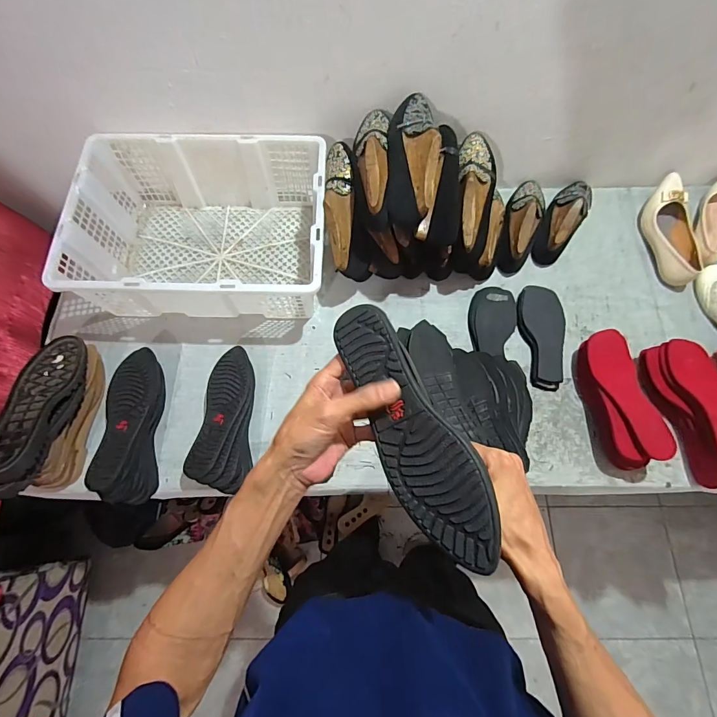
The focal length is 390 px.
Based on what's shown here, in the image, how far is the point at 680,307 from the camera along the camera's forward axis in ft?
2.65

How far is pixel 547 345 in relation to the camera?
759mm

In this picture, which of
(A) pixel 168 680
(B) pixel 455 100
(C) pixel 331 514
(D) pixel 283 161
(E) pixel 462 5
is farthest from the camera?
(C) pixel 331 514

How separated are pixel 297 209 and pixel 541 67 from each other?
1.726 ft

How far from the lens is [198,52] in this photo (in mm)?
633

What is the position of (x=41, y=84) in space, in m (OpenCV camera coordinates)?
(-0.574, -0.495, 0.699)

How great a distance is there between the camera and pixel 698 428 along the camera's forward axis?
67.4cm

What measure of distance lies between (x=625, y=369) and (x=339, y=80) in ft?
2.31

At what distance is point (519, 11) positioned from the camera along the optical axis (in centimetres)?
60.4

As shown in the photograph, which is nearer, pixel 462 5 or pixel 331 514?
pixel 462 5

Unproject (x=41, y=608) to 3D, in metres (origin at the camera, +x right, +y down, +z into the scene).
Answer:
(-0.768, 0.606, 0.909)

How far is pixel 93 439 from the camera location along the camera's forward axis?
2.310 feet

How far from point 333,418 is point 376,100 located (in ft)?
2.08

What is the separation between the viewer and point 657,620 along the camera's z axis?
1.20 m

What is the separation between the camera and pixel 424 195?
2.018 feet

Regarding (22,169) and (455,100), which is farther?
(22,169)

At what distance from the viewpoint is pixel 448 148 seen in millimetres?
693

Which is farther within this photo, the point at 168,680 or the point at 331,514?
the point at 331,514

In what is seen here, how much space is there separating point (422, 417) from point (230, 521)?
0.20m

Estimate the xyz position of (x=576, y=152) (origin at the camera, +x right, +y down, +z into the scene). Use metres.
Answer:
(0.464, -0.437, 0.842)

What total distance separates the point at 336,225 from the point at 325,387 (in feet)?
1.38

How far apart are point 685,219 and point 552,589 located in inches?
35.52

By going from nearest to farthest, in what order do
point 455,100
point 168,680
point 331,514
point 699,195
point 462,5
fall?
point 168,680 → point 462,5 → point 455,100 → point 699,195 → point 331,514
